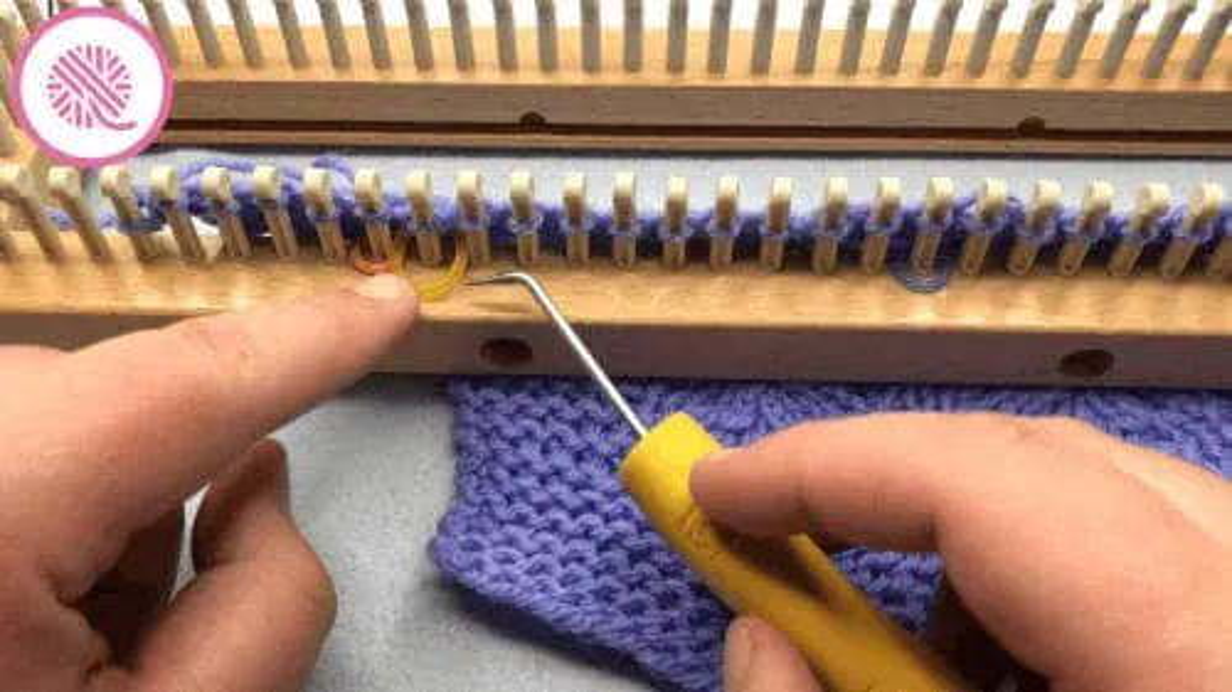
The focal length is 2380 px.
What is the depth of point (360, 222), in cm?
43.4
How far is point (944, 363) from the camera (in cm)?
44.1
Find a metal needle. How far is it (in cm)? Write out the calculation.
Pixel: (570, 341)
Edge pixels: (506, 272), (644, 434)
Size in pixels = √((644 - 506)² + (434 - 272)²) = 213 px
Physical size ≈ 3.8 cm
Distance = focal length · physical size / size in pixels = 2380 · 3.8 / 213 = 42.5 cm
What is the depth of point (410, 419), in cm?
45.3
